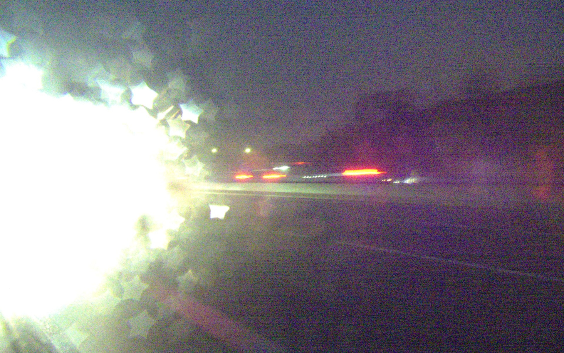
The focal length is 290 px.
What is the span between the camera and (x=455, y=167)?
3826 cm

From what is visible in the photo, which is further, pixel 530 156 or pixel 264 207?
pixel 530 156

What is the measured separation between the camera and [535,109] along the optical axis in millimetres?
35399

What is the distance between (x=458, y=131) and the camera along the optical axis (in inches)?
1564

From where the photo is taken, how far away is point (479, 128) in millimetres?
38643

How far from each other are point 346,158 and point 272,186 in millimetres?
44612

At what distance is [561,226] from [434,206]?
556cm

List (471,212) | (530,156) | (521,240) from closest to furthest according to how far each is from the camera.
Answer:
1. (521,240)
2. (471,212)
3. (530,156)

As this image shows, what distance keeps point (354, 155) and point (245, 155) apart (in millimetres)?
21635

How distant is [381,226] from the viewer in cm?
807

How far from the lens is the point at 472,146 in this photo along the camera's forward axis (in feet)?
130

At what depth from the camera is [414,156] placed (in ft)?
145

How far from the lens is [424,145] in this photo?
4406cm

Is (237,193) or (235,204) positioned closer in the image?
(235,204)

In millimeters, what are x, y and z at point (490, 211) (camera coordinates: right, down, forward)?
(7664, 1268, 10537)

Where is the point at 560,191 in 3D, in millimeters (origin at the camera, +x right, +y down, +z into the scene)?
(9997, 542, 10361)

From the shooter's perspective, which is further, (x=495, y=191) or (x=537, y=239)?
(x=495, y=191)

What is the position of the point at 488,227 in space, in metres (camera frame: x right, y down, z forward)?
(5.44, 1.31, 7.58)

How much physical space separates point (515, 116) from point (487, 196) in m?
37.1

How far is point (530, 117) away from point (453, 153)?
10.4m

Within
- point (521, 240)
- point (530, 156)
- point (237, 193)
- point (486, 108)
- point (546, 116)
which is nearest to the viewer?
point (521, 240)

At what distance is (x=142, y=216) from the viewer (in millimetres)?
11449

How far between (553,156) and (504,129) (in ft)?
23.1
